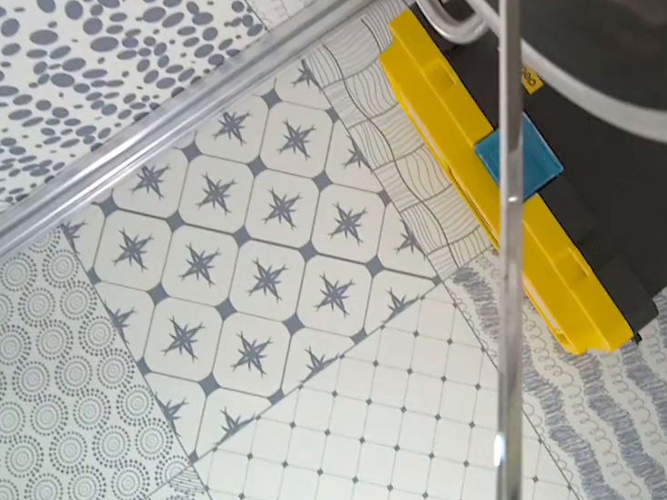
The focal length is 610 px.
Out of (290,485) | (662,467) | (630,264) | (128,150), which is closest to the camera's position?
(630,264)

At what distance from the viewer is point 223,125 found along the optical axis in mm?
812

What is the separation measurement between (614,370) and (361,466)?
0.313 metres

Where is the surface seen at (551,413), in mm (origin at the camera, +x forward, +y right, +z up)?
(684, 255, -180)

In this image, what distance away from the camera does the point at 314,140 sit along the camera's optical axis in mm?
783

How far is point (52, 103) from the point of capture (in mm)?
702

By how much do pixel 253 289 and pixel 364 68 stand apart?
286 millimetres

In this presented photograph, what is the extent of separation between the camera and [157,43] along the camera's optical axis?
698 millimetres

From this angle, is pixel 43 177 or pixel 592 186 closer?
pixel 592 186

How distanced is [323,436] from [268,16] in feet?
1.504

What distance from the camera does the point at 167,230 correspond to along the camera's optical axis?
81.5cm

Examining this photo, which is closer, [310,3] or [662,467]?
[662,467]

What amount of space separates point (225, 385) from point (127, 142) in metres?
0.289

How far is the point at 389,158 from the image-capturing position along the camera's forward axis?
76.0 centimetres

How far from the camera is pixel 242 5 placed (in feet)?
2.314

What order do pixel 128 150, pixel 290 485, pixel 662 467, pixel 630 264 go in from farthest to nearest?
pixel 128 150 > pixel 290 485 > pixel 662 467 > pixel 630 264

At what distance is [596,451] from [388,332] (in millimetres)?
277

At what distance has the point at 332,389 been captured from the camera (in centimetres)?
74.8

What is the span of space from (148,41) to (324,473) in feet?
1.553

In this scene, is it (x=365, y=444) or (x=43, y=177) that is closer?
(x=365, y=444)

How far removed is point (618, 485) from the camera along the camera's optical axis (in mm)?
658

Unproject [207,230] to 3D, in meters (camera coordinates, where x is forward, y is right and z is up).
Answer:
(0.803, -0.138, 0.024)

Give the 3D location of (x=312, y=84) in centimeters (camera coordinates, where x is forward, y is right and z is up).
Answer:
(79.2, -1.9, 19.4)
